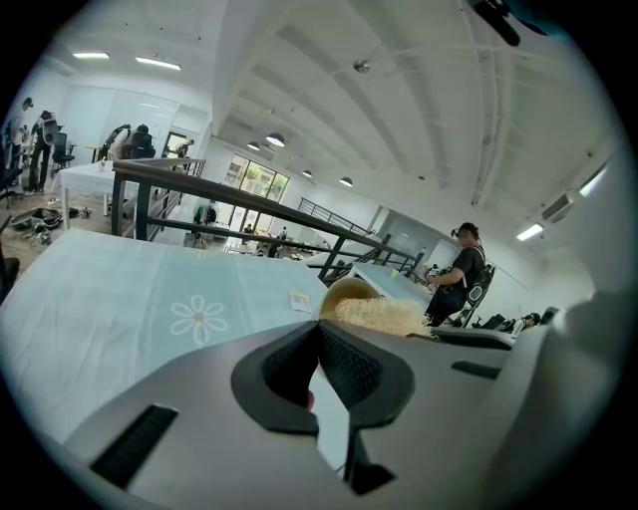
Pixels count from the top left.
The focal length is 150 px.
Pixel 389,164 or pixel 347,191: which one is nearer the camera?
Pixel 389,164.

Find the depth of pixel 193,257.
Around 49 centimetres.

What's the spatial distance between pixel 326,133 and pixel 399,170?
Around 289 centimetres.

